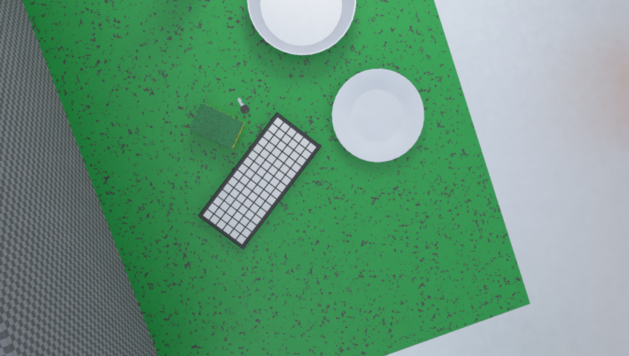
<question>Depth reading at the plate @ [377, 115]?</question>
<answer>1.30 m</answer>
<question>How far off is the sponge @ [216, 126] from whoever took this picture?</question>
<answer>1.25 m</answer>
<question>Checking: how far is the point at [384, 143] from my camera right now?</question>
<answer>1.30 m</answer>
<question>Camera distance of the point at [610, 19]?</question>
<answer>2.17 m</answer>
